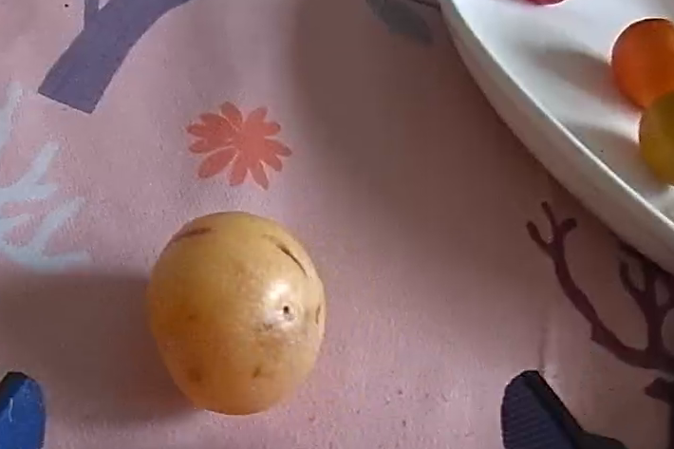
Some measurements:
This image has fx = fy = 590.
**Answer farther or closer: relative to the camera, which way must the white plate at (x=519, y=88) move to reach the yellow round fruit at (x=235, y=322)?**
closer

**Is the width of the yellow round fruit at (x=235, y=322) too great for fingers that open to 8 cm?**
No.

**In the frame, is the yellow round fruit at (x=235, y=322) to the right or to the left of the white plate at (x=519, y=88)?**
left

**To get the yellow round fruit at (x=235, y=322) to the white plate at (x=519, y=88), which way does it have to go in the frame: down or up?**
up

